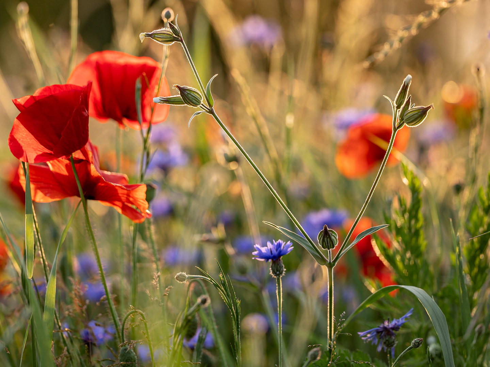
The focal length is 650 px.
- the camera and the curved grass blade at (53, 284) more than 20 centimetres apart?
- yes
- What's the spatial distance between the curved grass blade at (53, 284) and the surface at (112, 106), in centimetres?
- approx. 11.9 centimetres
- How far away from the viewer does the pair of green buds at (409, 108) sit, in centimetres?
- approx. 31.2 centimetres
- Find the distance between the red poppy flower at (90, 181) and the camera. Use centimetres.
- approx. 34.7 centimetres
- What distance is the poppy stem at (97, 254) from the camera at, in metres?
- approx. 0.336 metres
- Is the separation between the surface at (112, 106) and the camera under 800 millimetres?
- yes
